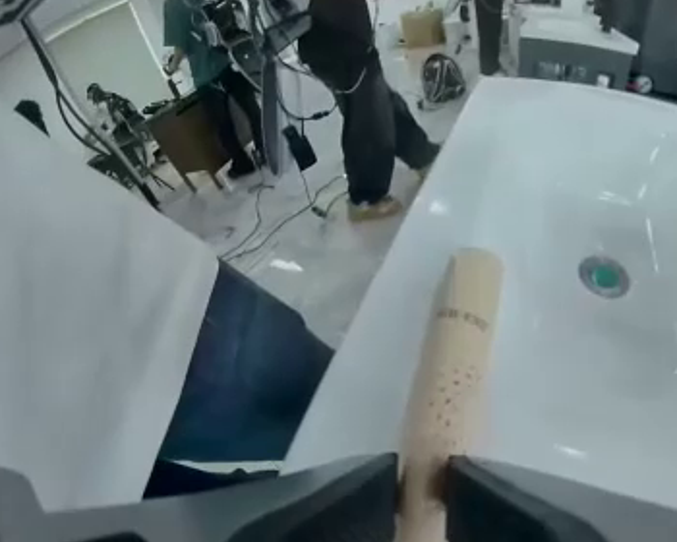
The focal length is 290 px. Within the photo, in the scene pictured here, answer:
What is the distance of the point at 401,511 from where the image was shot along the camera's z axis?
90 mm

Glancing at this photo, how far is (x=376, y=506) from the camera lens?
8.5 cm

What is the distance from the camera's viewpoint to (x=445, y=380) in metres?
0.10

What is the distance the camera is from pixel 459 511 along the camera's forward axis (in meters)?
0.08

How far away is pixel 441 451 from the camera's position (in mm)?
94
